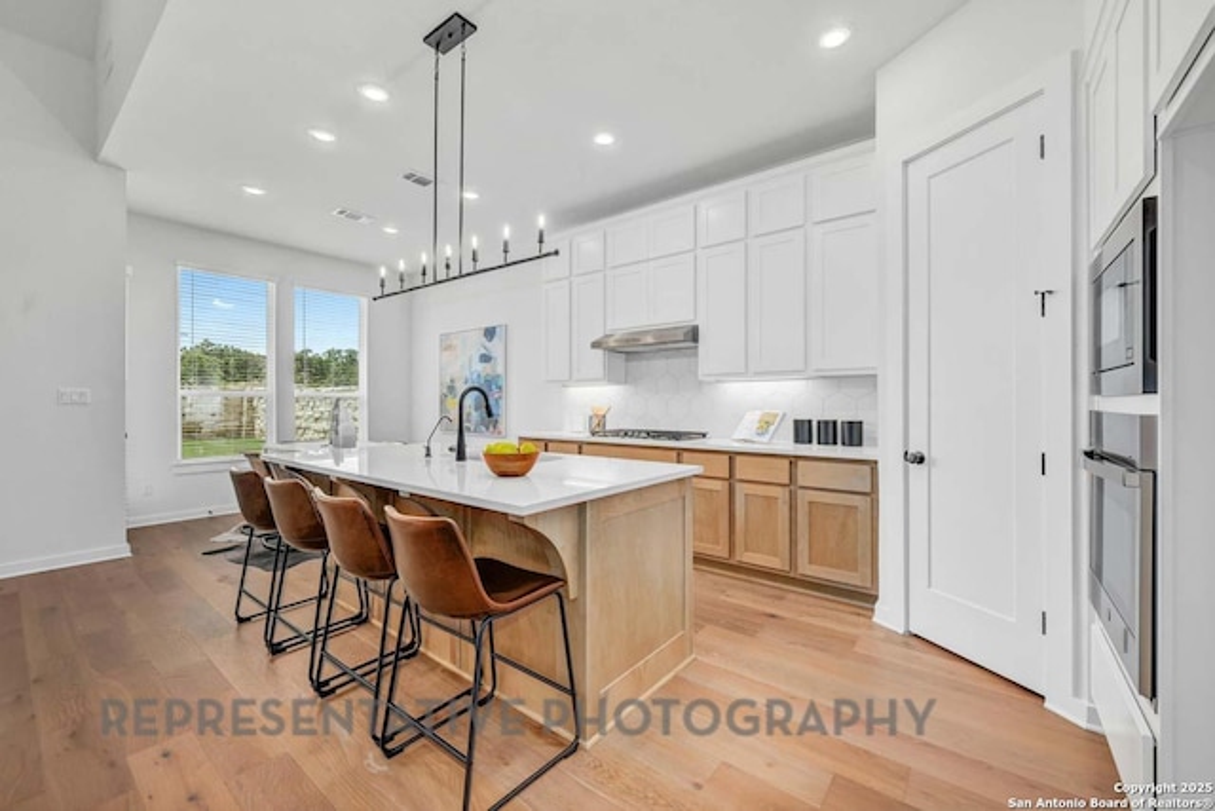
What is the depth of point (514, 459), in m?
2.098
